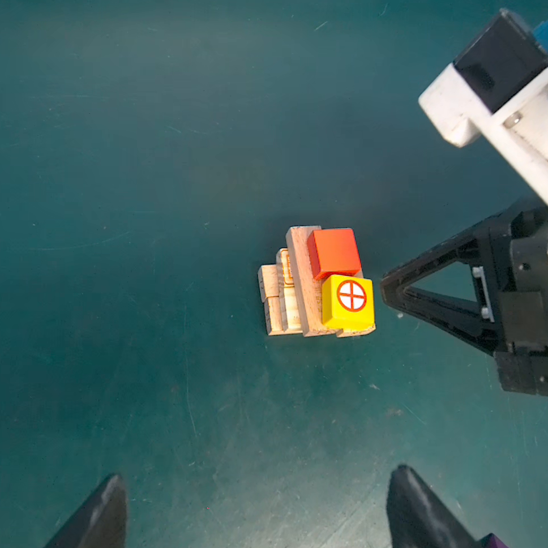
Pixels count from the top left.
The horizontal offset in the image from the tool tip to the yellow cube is 0.060 m right.
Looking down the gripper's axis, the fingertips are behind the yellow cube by 0.151 m.
